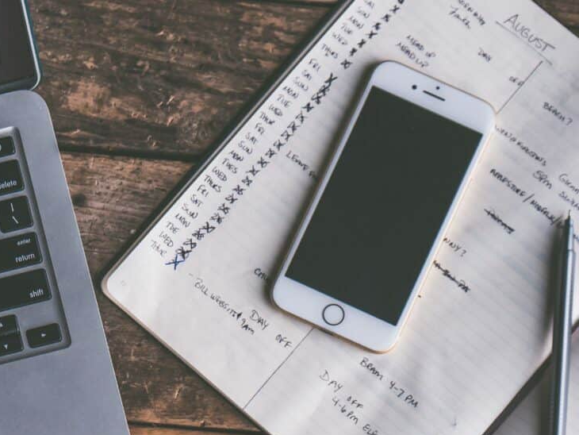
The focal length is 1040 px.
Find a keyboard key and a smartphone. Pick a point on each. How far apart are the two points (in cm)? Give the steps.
Keyboard key: pixel (8, 293), depth ≈ 50.1 cm
Smartphone: pixel (383, 207), depth ≈ 52.4 cm
Offset across the image ≈ 19.0 cm
Depth offset = 52.4 − 50.1 = 2.3 cm
Total distance = √(offset across the image² + depth offset²) = √(19.0² + 2.3²) = 19.1 cm
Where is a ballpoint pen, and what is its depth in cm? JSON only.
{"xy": [560, 375], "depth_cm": 51.0}
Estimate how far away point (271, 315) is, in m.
0.529
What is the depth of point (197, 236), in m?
0.531
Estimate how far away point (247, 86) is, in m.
0.536
